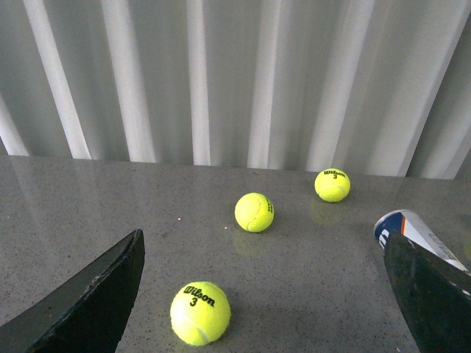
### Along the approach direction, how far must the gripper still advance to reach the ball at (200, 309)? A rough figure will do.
125 mm

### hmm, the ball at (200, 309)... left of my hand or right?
left

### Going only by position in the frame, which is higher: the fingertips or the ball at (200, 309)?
the fingertips

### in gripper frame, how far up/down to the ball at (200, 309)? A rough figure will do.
down: 206 mm

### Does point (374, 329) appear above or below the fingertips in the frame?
below

